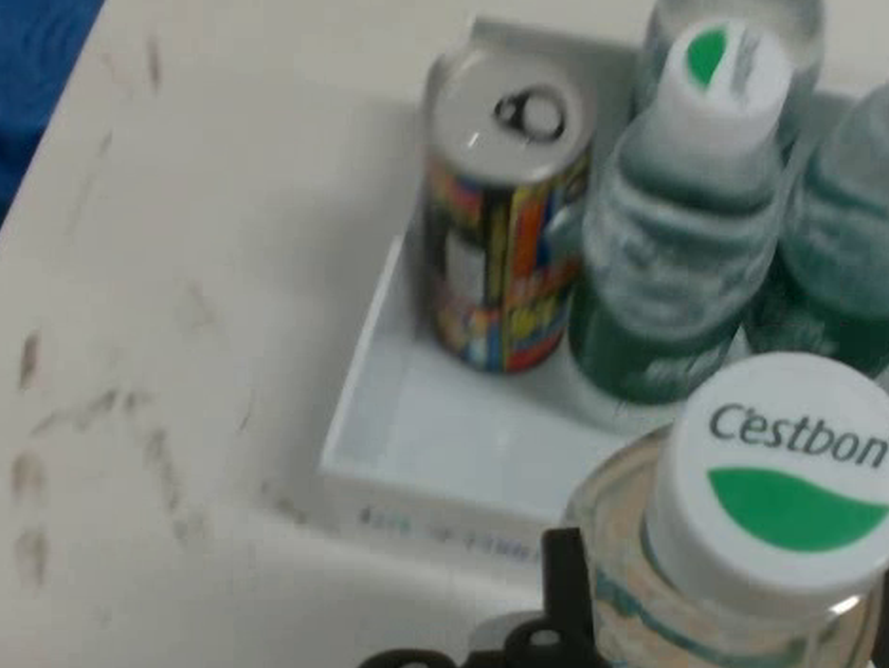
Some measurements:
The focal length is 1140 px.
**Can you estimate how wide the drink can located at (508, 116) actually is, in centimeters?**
roughly 5.1 cm

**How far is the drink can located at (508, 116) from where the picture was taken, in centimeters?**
Roughly 35.2 cm from the viewpoint.

